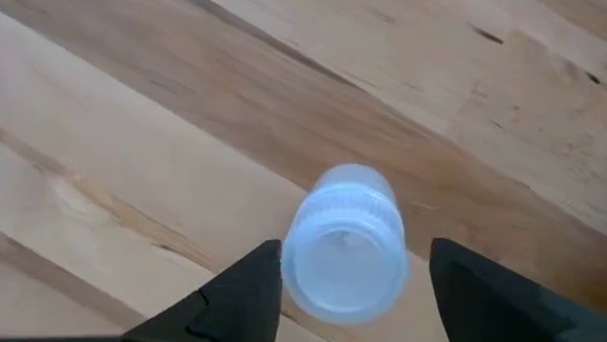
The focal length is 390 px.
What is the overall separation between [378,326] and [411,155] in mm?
75

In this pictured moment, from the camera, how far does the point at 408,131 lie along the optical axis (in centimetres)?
14.8

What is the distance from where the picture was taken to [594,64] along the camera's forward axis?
134 mm

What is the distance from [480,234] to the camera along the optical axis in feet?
0.494

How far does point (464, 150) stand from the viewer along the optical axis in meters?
0.146

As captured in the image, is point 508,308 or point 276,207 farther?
point 276,207

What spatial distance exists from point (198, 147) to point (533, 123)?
13.0 cm

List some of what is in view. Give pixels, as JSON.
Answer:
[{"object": "clear white-capped bottle", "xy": [343, 241]}]

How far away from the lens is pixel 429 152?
14.8cm

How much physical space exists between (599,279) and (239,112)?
157 mm

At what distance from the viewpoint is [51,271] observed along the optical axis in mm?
183

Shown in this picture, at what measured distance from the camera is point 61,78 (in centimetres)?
16.5

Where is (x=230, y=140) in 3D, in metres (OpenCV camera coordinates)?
(-0.029, -0.012, 0.159)

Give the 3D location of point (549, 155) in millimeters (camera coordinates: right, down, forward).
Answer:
(92, -6, 142)

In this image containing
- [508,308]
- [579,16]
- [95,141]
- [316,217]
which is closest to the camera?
[508,308]

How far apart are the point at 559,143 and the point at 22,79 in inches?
8.42

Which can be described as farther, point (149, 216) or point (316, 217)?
point (149, 216)

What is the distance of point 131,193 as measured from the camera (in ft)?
0.558
